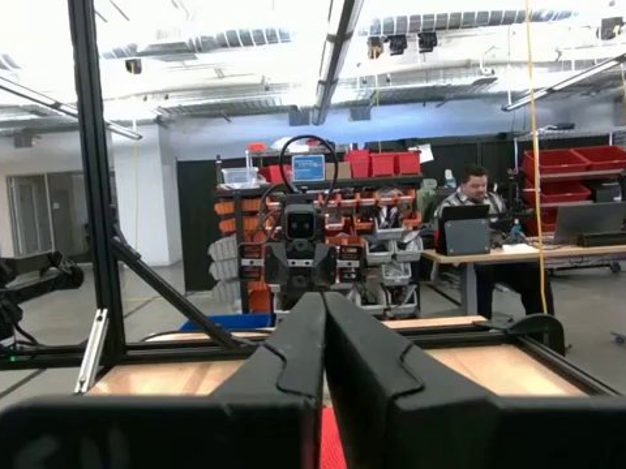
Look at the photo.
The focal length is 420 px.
Question: am i right that the spot at (50, 116) is further from camera than the spot at (299, 26)
Answer: yep

Question: How far back from the spot at (515, 37) is the spot at (393, 93) along the optical axis? Answer in m.
Answer: 0.80 m

Question: Work out how far the spot at (236, 99) is from the camera's viewpoint. Answer in m.
Answer: 4.78 m

Question: Let me know the depth of the spot at (204, 272). Answer in m.
Answer: 4.51 m

Question: depth of the spot at (112, 84)
Answer in m.
Answer: 4.16 m

Question: What's the length of the vector from the spot at (50, 116) to the spot at (299, 26)? Answer in m.
Answer: 3.21 m

